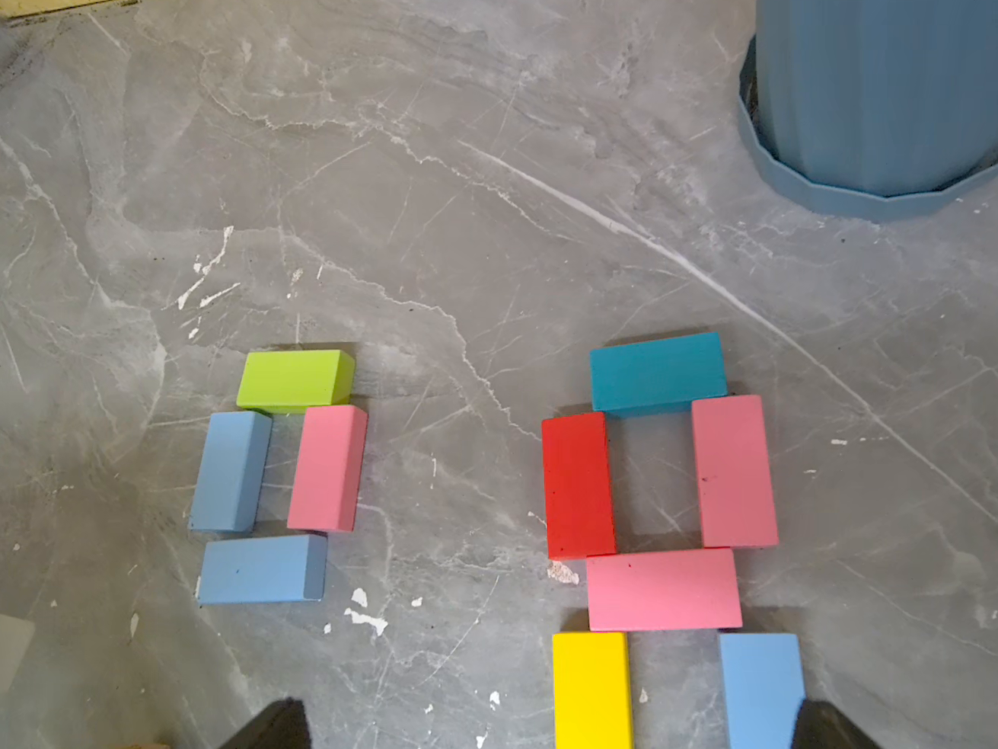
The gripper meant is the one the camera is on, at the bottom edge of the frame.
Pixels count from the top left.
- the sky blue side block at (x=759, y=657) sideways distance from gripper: Right by 8.2 cm
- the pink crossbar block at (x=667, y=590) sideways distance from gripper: Right by 5.1 cm
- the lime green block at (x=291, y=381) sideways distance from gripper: Left by 13.6 cm
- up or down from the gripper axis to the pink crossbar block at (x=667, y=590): Down
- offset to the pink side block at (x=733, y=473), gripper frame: Right by 7.9 cm, down by 2.1 cm, forward by 12.4 cm
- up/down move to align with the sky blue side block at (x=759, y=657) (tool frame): Down by 6.9 cm
